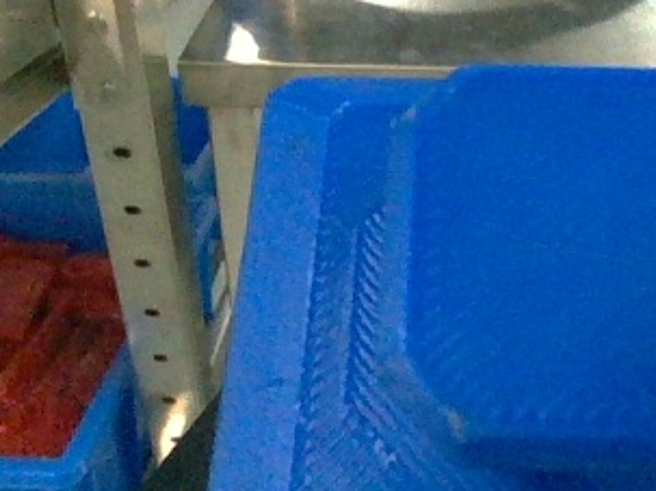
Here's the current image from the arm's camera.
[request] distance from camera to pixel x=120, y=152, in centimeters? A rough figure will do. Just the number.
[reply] 63
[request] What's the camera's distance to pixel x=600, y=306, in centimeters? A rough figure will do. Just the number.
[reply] 6
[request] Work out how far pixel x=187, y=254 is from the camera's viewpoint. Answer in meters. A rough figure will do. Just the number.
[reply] 0.71
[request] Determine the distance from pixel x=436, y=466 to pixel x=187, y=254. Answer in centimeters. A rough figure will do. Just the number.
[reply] 65
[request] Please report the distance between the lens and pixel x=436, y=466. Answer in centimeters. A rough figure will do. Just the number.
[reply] 7
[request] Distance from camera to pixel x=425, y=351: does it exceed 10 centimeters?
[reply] no
